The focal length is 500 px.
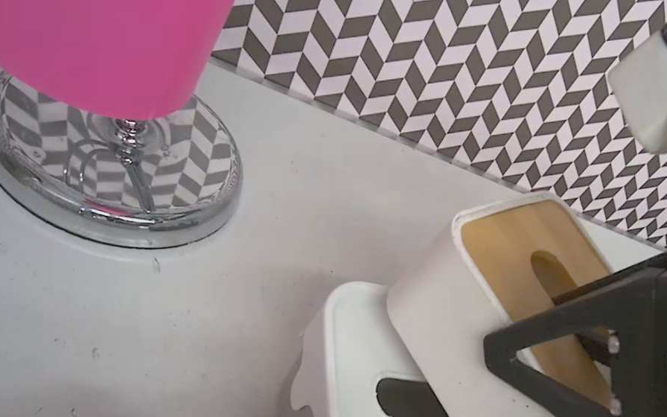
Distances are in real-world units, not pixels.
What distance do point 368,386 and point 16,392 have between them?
0.17 meters

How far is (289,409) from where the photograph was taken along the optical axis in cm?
27.7

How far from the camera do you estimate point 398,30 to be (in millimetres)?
514

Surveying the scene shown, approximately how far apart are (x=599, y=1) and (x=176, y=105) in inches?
18.04

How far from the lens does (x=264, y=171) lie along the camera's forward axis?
0.46m

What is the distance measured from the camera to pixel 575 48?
531mm

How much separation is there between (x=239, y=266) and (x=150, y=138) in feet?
0.34

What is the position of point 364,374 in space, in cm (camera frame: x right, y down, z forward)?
(1.8, 8.5, 25.8)

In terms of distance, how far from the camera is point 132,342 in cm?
30.4

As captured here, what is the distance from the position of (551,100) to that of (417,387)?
422 mm

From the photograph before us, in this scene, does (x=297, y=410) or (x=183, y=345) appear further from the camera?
(x=183, y=345)

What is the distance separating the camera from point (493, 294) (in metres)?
0.21

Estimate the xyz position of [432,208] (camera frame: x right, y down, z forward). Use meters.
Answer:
(0.108, 0.004, 0.523)

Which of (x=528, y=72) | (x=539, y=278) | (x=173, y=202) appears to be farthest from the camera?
(x=528, y=72)

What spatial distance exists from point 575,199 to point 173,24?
625mm

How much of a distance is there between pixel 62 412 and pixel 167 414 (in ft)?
0.16

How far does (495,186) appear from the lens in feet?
1.93

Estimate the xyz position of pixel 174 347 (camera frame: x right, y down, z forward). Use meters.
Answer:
(-0.094, 0.082, 0.312)

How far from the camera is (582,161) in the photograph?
24.79 inches

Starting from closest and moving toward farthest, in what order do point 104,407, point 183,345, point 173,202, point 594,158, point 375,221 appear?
point 104,407 < point 183,345 < point 173,202 < point 375,221 < point 594,158

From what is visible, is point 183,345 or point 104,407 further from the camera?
point 183,345

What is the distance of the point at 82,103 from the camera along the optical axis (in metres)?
0.20

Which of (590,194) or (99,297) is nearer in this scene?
(99,297)
